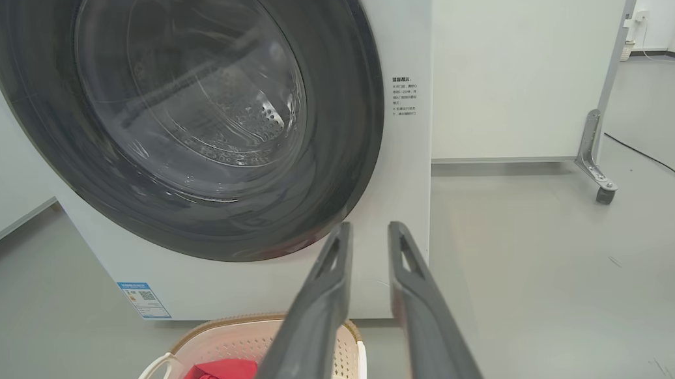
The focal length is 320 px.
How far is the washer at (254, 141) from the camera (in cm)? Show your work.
Real size ≈ 54.2 cm
Edges: (31, 141), (430, 141)
Size in pixels = 430 − 31 = 399 px
Depth = focal length × real size / size in pixels = 320 × 54.2 / 399 = 43.5 cm
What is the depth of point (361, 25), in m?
0.333
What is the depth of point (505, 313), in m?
0.652
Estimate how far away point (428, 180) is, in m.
0.455
